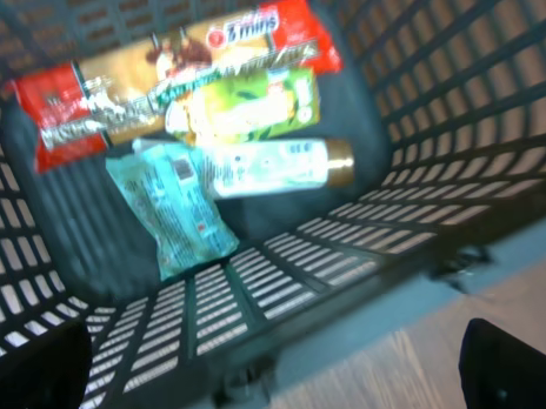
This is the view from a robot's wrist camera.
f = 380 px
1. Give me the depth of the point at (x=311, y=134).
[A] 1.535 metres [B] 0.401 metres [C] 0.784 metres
[B]
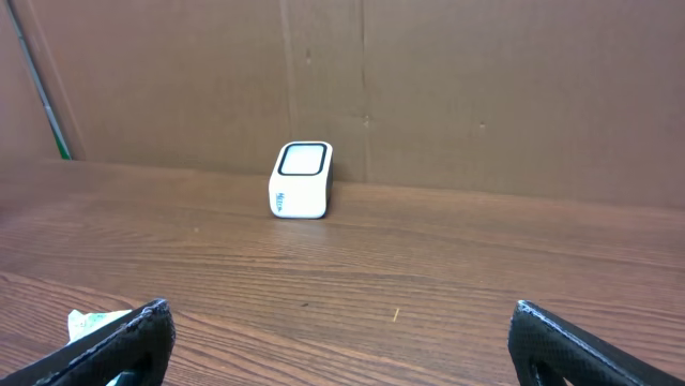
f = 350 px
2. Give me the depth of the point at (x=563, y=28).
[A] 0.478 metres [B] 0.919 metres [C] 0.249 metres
[A]
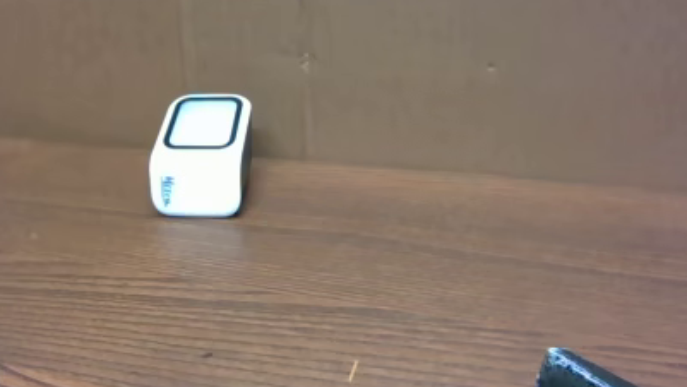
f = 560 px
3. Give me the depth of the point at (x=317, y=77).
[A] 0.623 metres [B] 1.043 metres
[A]
